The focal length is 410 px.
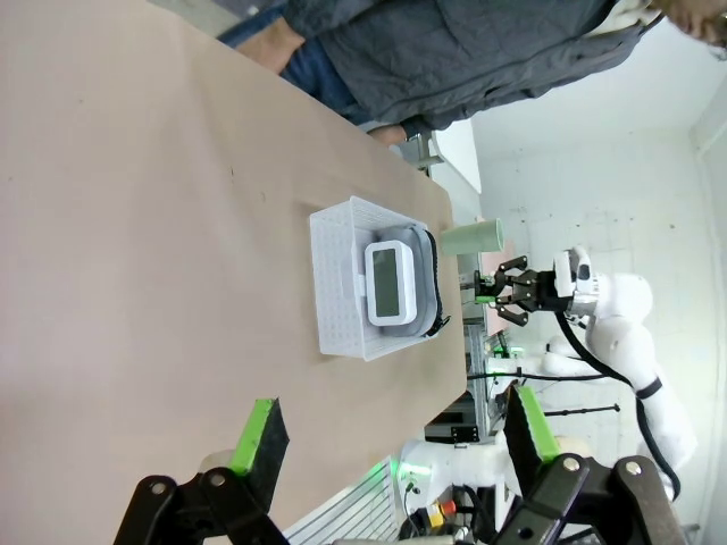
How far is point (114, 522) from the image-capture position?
256 mm

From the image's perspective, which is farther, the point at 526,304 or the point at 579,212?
the point at 579,212

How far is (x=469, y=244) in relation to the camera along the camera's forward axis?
1033 mm

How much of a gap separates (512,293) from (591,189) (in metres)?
2.84

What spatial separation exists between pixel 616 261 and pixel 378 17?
120.06 inches

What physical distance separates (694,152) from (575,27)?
10.231 feet

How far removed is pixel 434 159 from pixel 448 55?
2.617 ft

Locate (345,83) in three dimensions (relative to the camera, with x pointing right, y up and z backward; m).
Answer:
(-0.031, 0.351, -0.684)

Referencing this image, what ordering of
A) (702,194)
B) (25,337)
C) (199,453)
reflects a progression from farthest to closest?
1. (702,194)
2. (199,453)
3. (25,337)

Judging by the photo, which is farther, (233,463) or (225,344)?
(225,344)

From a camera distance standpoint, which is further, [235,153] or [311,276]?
[311,276]

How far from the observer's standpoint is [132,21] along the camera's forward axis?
310 millimetres

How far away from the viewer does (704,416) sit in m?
2.34

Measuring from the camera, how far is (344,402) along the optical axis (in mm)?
592

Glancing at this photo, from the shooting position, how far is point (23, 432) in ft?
0.69

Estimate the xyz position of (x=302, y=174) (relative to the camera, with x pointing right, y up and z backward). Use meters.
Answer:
(-0.084, 0.145, -0.558)

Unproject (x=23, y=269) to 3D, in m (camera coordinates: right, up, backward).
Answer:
(-0.249, 0.007, -0.228)

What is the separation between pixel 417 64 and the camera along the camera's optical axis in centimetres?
63.1

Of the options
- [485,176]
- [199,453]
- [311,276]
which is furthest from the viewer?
[485,176]

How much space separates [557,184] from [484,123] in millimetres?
813

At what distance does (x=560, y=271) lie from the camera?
0.63 meters

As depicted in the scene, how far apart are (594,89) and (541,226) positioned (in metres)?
1.25

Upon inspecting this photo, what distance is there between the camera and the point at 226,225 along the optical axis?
16.70 inches
